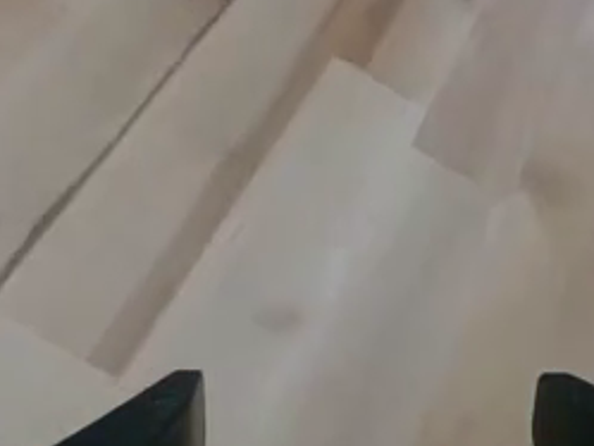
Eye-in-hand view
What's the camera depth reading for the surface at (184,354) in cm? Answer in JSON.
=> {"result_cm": 23.0}
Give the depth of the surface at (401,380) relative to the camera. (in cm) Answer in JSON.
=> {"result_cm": 24.6}
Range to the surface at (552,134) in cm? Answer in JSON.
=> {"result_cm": 32.1}
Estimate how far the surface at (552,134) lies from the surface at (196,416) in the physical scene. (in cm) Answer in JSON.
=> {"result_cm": 26.0}
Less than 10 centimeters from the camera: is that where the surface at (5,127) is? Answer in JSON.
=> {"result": false}
